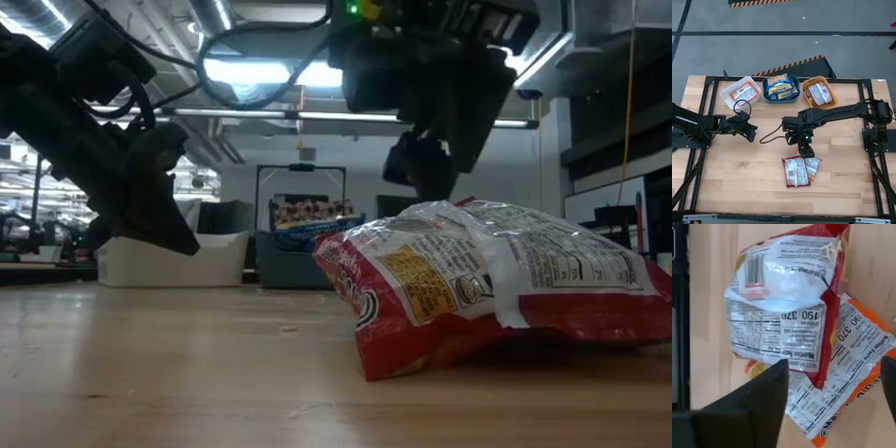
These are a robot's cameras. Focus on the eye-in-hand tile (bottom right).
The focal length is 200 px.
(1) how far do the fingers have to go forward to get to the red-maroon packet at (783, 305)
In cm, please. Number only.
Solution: 4.0
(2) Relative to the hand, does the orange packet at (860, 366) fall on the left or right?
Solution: right
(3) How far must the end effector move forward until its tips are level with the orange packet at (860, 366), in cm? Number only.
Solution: 4.6
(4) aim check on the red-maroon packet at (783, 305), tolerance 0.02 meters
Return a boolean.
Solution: false
